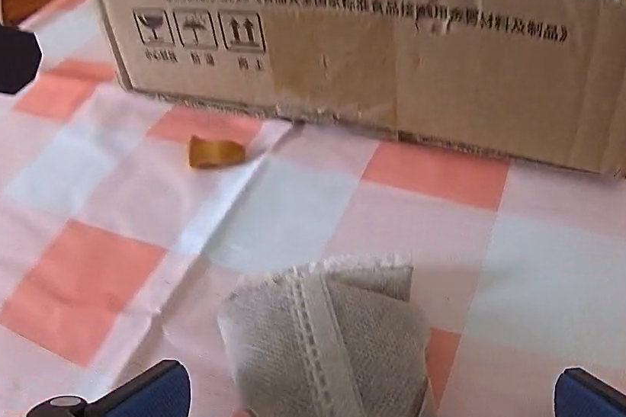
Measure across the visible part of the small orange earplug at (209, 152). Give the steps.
Physical size ≈ 2.6 cm
Endpoints: (187, 152), (247, 152)
Apparent size = 247 - 187 = 60 px
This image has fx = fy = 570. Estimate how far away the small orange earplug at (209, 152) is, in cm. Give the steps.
Distance from the camera = focal length · physical size / apparent size = 570 · 2.6 / 60 = 24.7 cm
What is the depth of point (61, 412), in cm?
8.1
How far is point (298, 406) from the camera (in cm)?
12.5
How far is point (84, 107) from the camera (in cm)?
27.5
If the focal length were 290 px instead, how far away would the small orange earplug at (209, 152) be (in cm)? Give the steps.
Distance from the camera = focal length · physical size / apparent size = 290 · 2.6 / 60 = 12.6 cm
